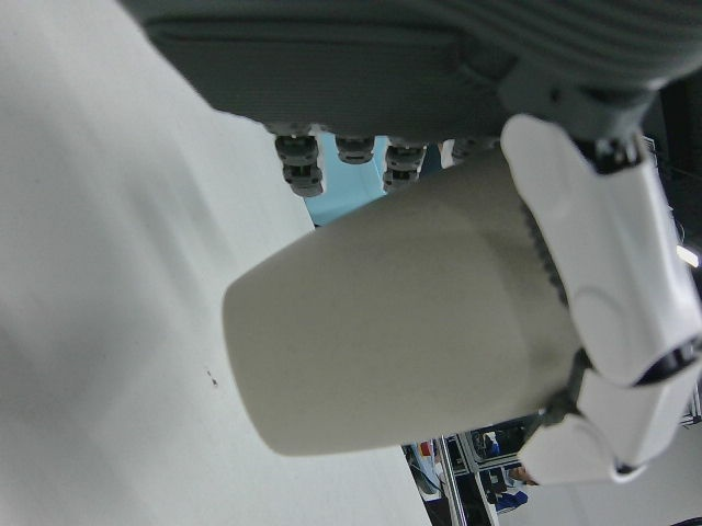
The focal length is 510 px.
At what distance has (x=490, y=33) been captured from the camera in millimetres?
64

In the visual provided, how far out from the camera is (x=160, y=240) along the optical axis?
25.5 centimetres

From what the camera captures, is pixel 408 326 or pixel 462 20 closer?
pixel 462 20

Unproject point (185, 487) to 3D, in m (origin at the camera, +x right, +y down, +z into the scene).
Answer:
(-0.072, 0.098, 0.218)

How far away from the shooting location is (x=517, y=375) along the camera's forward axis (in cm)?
11.0

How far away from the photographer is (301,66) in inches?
3.13

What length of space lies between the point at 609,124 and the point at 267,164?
414mm

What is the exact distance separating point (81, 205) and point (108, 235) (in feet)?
0.06

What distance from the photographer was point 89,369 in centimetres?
18.6

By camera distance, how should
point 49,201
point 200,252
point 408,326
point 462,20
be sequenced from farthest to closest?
point 200,252
point 49,201
point 408,326
point 462,20

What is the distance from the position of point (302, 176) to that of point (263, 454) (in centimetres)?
19.0

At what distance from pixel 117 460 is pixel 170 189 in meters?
0.15

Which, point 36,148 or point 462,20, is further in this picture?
point 36,148

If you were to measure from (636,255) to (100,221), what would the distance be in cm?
20.6

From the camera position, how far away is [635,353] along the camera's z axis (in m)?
0.08

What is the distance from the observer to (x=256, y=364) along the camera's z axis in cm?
12.6

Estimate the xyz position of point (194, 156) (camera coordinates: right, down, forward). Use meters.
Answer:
(-0.100, -0.066, 0.321)

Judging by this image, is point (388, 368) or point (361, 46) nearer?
point (361, 46)

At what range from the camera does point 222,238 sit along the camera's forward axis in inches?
12.76

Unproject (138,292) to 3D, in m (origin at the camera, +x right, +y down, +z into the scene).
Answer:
(-0.096, 0.014, 0.227)

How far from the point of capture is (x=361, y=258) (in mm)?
119

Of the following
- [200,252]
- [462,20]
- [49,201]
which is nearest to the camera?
[462,20]

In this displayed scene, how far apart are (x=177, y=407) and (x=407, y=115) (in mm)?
188
